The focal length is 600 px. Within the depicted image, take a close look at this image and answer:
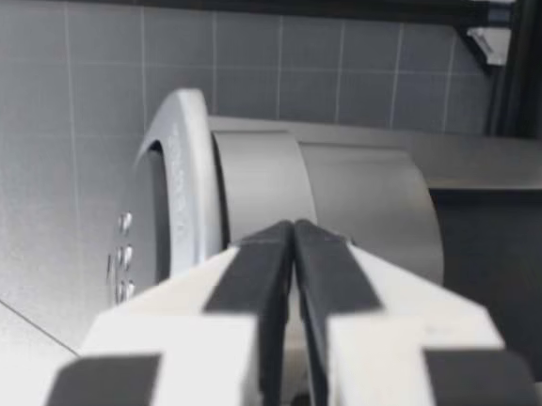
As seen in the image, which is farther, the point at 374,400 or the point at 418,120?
the point at 418,120

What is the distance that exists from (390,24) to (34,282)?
324 mm

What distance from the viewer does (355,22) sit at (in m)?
0.441

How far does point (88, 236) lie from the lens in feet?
1.447

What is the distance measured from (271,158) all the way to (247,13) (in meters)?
0.242

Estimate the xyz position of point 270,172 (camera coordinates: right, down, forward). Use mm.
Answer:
(0, -10, 206)

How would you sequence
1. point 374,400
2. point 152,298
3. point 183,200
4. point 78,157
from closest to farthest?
point 374,400
point 152,298
point 183,200
point 78,157

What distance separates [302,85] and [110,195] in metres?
0.161

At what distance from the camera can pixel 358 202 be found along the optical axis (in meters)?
0.218

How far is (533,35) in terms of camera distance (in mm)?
443

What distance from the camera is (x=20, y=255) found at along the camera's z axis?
0.434 meters

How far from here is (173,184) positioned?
204mm

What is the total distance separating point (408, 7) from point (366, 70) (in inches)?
2.14

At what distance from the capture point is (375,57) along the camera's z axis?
454 mm

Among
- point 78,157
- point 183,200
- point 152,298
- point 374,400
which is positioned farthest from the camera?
point 78,157

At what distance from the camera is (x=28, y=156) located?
16.37 inches

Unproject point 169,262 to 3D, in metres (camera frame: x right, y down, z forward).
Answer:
(-0.033, 0.020, 0.200)

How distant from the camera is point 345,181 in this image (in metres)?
0.222

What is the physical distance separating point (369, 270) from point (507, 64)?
422 millimetres

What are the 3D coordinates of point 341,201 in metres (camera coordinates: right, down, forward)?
(0.025, -0.001, 0.216)

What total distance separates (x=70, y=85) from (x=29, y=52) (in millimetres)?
32

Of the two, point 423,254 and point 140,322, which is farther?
point 423,254

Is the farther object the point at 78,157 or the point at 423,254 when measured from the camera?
the point at 78,157
